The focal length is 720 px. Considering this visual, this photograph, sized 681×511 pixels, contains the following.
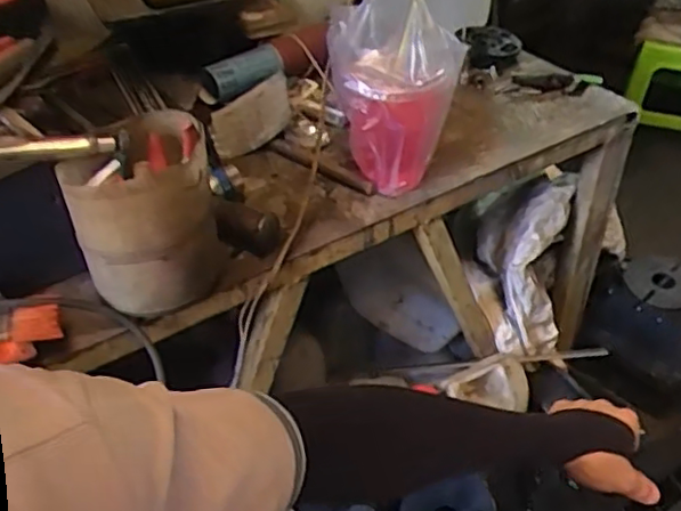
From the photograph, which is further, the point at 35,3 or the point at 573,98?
the point at 573,98

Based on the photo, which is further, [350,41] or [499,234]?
[499,234]

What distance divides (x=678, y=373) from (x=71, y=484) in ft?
3.554

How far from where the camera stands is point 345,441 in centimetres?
54.7

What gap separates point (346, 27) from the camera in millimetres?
755

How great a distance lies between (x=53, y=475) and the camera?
23.8cm

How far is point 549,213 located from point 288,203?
1.317ft

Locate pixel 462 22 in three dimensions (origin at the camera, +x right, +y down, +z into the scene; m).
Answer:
(0.188, -0.359, 1.108)

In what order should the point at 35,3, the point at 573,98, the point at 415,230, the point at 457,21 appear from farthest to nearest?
the point at 457,21 → the point at 573,98 → the point at 415,230 → the point at 35,3

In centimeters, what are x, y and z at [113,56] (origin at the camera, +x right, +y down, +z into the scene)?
(-30.7, -26.9, 97.4)

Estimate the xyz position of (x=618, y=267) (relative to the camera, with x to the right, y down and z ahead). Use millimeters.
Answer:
(463, 20, 1198)

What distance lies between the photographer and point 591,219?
1.066 meters

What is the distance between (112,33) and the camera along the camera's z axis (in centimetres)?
94.4

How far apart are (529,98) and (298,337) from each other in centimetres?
47.1

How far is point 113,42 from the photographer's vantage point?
95.6cm

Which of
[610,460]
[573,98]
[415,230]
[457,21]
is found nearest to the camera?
[610,460]

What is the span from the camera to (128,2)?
37.09 inches

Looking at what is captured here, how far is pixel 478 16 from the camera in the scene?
3.626 feet

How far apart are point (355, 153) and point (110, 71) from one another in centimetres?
40.9

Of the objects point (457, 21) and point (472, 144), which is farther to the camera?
point (457, 21)

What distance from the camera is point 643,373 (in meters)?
1.140

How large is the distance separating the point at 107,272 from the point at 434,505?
40.7 cm

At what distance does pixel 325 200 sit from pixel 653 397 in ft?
2.289
